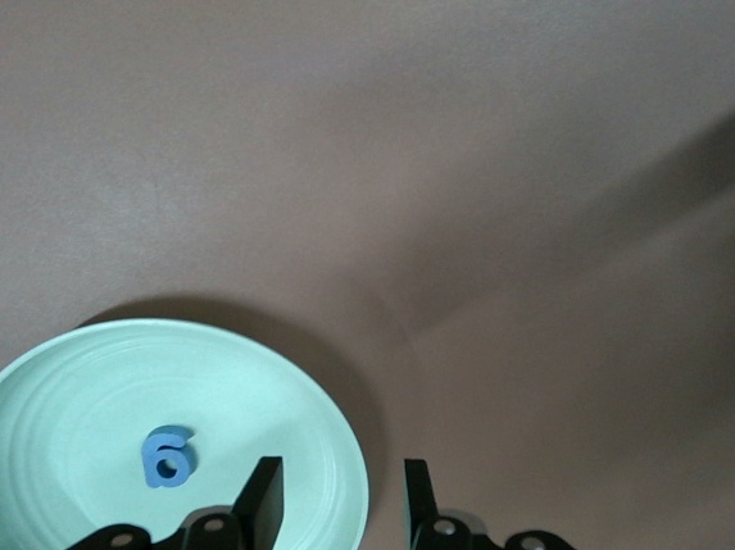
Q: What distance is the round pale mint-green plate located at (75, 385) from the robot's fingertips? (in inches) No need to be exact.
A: approx. 6in
